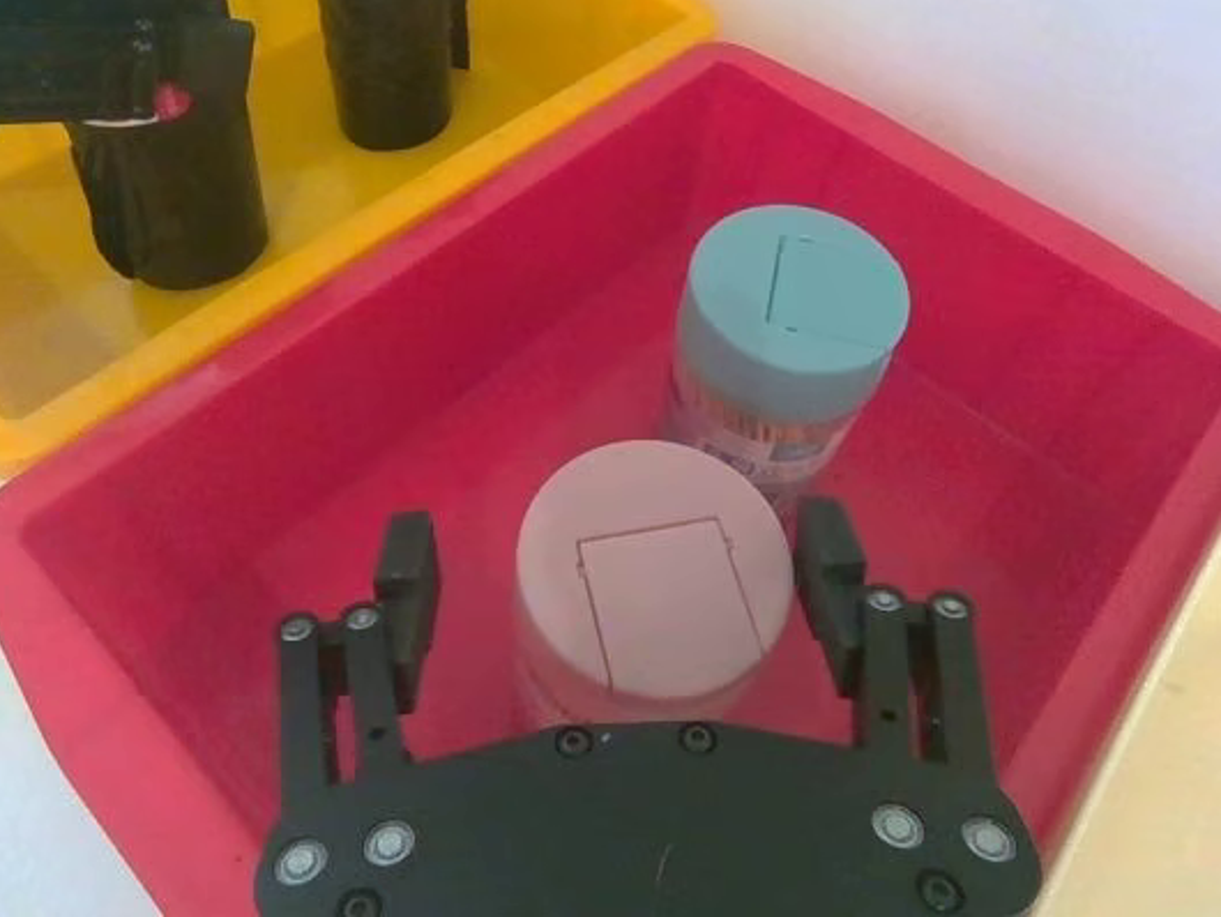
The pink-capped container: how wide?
1.9 inches.
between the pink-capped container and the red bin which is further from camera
The red bin.
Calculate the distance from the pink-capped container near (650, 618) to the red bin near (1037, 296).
6.1 inches.
